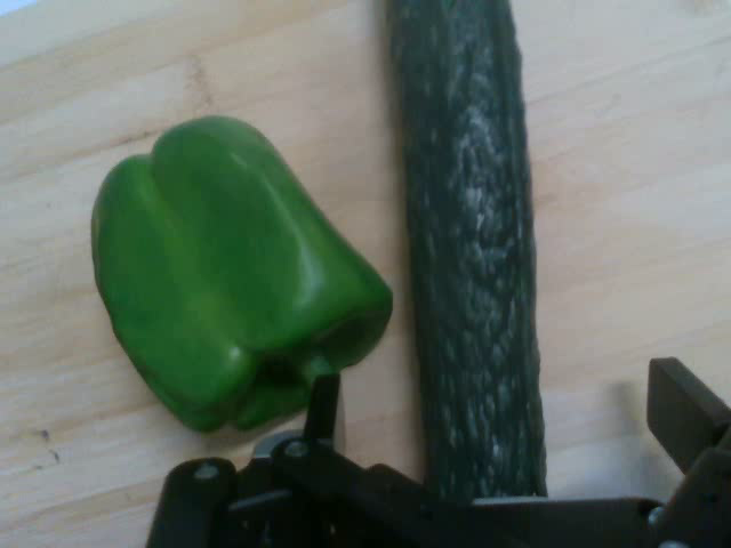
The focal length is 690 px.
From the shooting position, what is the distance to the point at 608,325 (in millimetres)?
213

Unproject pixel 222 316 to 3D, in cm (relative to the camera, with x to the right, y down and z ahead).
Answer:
(-3.5, 1.1, 16.9)

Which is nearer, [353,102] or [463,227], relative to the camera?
[463,227]

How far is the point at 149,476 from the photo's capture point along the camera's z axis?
0.751 ft

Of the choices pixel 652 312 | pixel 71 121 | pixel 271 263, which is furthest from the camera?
pixel 71 121

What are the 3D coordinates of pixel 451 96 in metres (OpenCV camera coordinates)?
(0.024, -0.049, 0.192)

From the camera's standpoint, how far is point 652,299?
0.696 feet

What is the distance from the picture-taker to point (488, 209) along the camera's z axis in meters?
0.19

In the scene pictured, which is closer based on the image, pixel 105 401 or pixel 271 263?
pixel 271 263

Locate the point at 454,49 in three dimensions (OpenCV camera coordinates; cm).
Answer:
(2.4, -6.2, 19.4)

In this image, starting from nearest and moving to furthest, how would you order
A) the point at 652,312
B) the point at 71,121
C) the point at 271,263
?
the point at 271,263 < the point at 652,312 < the point at 71,121

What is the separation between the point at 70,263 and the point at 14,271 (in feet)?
0.07

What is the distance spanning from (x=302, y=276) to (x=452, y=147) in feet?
0.19

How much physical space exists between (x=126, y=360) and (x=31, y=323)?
3.8 cm

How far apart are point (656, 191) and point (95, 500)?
0.677 ft

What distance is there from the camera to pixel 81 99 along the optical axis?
25.2 cm

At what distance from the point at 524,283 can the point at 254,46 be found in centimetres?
13.0

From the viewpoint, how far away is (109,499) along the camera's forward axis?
0.23 meters

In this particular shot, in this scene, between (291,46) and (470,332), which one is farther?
(291,46)

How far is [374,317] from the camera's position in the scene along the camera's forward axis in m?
0.19

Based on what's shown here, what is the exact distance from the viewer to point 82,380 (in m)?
0.24

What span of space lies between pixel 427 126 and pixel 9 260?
0.16m

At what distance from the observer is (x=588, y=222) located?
21.9 centimetres
